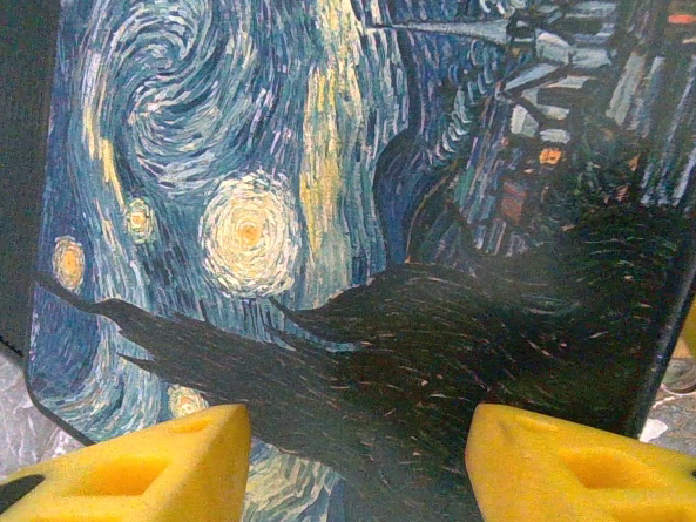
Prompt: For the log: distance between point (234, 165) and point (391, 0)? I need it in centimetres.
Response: about 5.4 centimetres

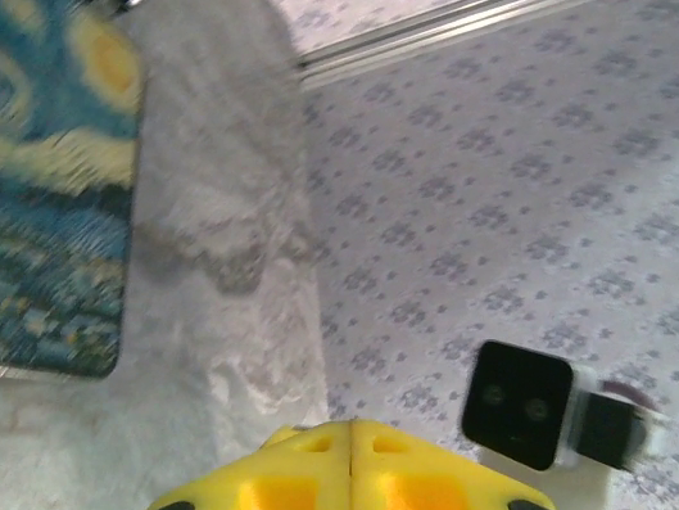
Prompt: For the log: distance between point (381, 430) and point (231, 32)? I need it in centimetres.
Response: about 57.0 centimetres

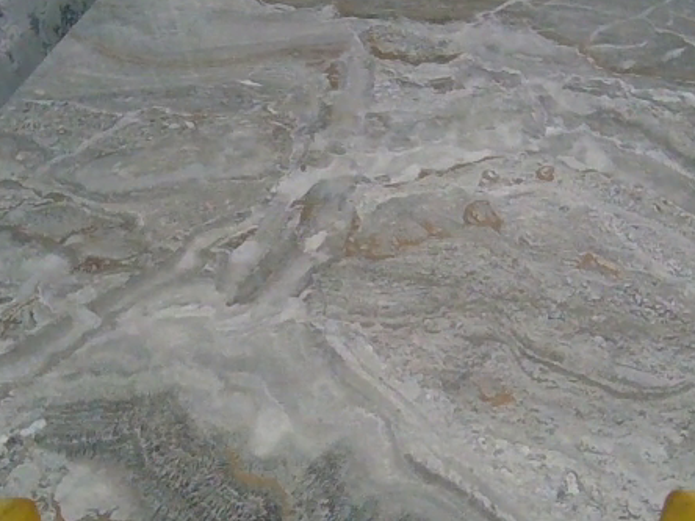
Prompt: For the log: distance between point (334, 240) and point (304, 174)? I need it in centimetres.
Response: about 4.0 centimetres

